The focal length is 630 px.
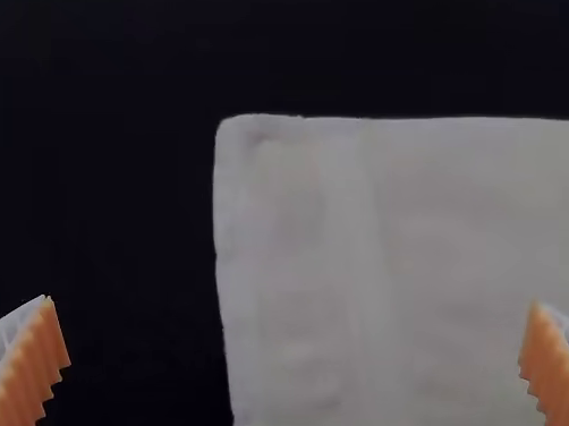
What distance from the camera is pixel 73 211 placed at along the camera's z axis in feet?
1.14

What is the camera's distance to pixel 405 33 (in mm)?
458

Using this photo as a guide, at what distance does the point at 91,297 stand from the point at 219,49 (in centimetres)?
20.7

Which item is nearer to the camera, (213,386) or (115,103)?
(213,386)

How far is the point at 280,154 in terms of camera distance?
379 millimetres

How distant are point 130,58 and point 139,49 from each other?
0.01 metres

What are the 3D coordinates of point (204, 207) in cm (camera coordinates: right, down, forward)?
(-4.5, -0.3, 35.5)

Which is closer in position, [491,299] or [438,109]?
[491,299]

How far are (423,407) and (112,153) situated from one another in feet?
0.77

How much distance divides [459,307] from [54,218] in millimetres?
235

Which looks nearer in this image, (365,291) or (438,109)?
(365,291)

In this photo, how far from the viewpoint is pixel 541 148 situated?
39.9 centimetres

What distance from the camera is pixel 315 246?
0.34 m

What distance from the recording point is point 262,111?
15.74 inches

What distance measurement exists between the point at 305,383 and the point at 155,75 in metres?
0.23

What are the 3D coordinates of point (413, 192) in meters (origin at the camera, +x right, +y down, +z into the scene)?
(0.077, -0.013, 0.370)

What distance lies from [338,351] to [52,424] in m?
0.15

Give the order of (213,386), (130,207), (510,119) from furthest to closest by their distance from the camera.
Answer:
(510,119) → (130,207) → (213,386)

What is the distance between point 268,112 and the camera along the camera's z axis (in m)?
0.40

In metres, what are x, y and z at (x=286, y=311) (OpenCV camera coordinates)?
(0.001, 0.050, 0.321)

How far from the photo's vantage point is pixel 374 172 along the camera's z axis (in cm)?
37.6

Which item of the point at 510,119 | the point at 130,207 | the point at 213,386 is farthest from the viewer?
the point at 510,119

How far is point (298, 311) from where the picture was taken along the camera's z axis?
32.1 centimetres
